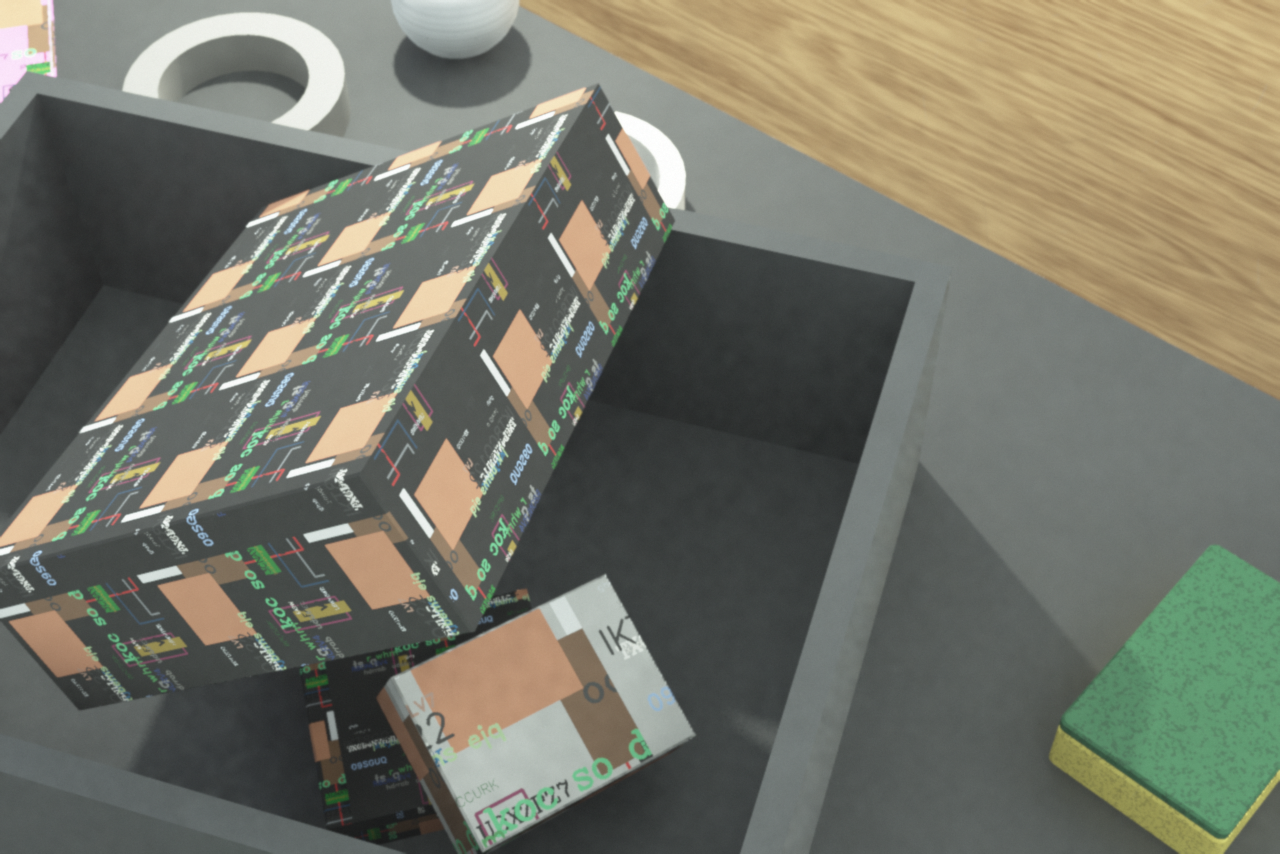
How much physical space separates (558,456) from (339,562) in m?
0.093

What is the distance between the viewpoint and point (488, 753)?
63.5 cm

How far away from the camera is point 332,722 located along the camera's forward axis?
0.685 meters

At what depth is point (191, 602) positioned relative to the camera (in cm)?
56.5

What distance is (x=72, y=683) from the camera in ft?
2.001

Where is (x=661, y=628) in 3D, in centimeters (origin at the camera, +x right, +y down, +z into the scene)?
(0.9, 8.1, 73.6)

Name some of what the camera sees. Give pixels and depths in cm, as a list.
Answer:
- box (341, 416): 54.6 cm

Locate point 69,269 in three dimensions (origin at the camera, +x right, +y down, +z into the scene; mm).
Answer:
(-258, -71, 828)

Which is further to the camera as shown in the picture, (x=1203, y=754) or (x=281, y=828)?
(x=1203, y=754)

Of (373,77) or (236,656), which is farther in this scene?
(373,77)

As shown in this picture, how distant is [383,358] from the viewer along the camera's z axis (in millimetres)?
566

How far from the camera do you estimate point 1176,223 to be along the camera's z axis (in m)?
1.242

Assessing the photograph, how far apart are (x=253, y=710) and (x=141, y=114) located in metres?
0.252

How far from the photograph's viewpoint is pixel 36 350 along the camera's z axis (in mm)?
817

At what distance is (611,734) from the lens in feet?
2.139

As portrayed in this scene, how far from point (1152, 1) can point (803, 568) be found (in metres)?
0.564

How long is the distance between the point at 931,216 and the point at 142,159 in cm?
75.6

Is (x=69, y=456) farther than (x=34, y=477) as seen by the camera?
No
